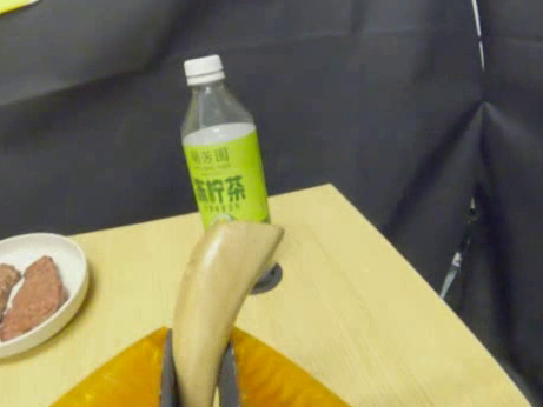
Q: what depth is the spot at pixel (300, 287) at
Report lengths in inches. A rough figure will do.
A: 13
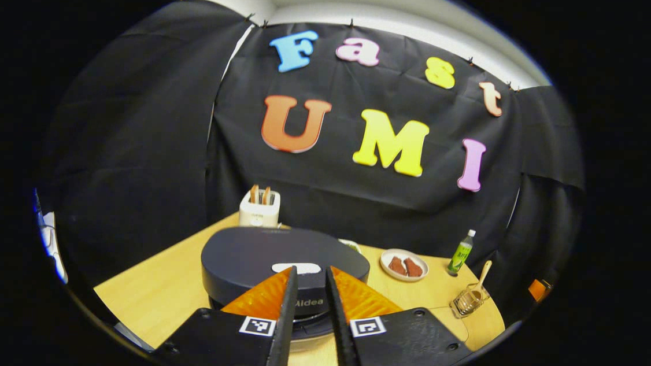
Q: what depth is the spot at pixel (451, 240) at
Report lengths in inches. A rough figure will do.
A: 32
